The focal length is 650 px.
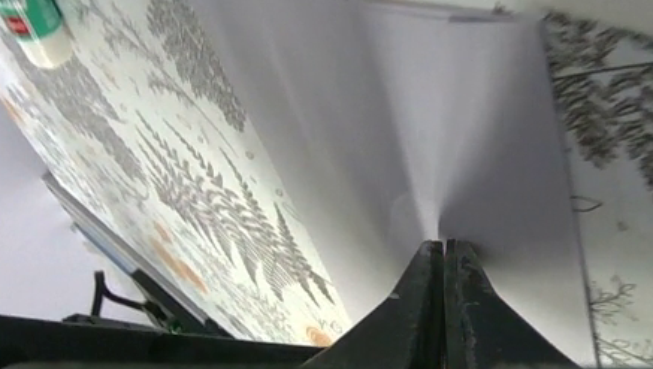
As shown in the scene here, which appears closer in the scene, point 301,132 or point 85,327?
point 85,327

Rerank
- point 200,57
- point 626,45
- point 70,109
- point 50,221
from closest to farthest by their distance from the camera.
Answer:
1. point 626,45
2. point 200,57
3. point 70,109
4. point 50,221

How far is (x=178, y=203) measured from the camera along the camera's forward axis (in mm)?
347

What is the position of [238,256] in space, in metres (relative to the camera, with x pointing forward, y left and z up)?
(0.319, 0.040, -0.034)

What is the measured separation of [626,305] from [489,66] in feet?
0.17

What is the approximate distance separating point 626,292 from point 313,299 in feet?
0.57

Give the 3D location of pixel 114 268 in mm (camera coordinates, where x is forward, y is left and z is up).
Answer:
(748, 222, -89)

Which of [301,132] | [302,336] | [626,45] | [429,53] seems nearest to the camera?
[626,45]

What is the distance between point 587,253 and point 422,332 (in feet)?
0.14

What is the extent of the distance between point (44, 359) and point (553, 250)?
0.310 ft

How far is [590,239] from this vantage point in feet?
0.36

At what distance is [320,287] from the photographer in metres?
0.25

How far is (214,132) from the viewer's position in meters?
0.23

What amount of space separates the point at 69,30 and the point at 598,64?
0.26 meters

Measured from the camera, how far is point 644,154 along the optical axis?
3.53 inches

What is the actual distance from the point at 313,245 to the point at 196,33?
0.263ft

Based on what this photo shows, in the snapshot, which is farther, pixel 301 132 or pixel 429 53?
pixel 301 132

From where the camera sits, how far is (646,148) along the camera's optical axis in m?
0.09

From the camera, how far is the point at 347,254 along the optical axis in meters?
0.21

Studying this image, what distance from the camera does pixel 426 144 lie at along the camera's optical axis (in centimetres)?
13.4

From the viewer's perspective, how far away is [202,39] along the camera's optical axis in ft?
0.63

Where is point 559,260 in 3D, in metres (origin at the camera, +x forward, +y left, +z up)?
(0.122, -0.046, -0.015)

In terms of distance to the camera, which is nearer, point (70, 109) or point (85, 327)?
point (85, 327)
